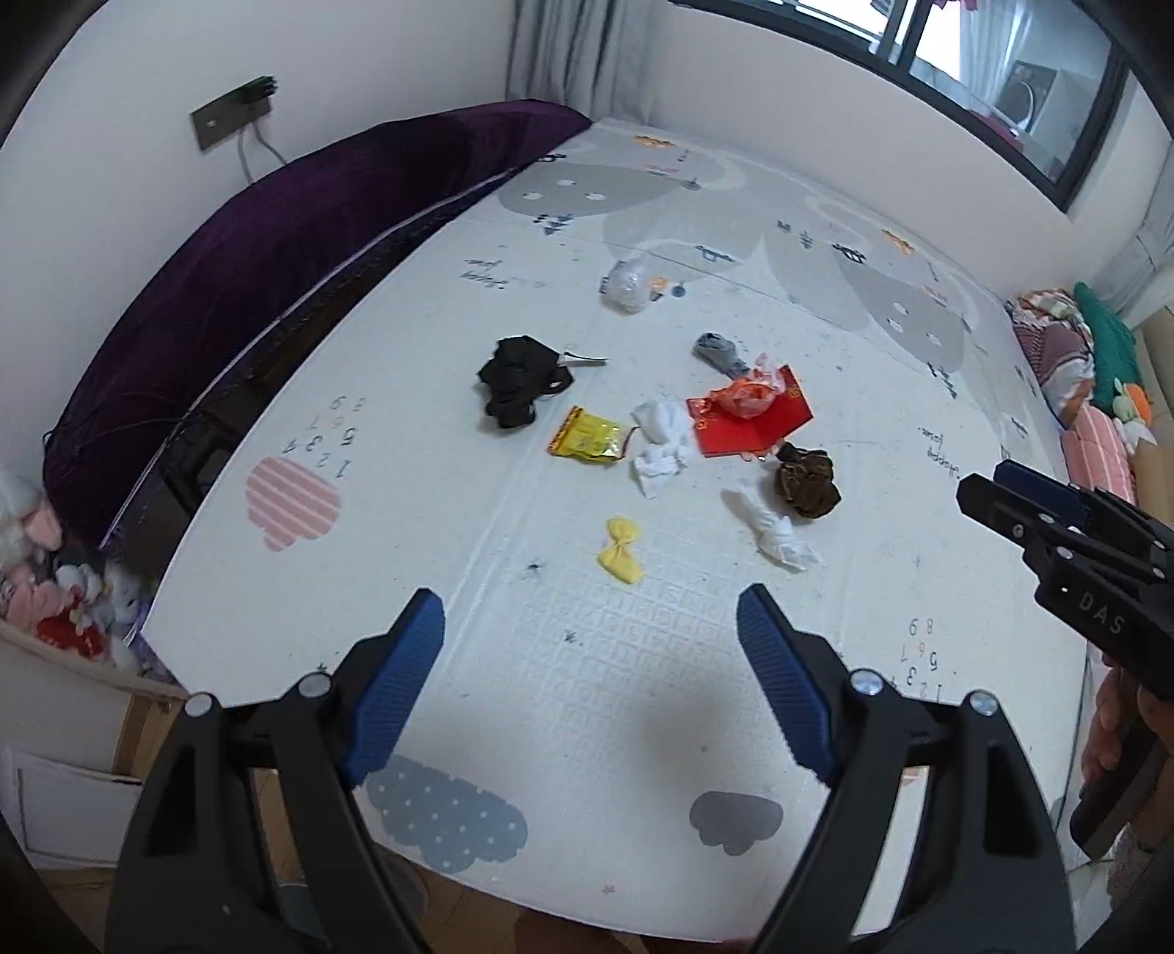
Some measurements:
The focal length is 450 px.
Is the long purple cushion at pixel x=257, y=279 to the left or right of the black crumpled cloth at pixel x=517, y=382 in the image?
left

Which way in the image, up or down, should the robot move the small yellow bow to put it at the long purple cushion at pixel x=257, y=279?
up

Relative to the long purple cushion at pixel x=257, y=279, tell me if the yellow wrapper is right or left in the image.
right

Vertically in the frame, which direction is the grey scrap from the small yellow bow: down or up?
up

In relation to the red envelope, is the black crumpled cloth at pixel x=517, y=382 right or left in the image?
left

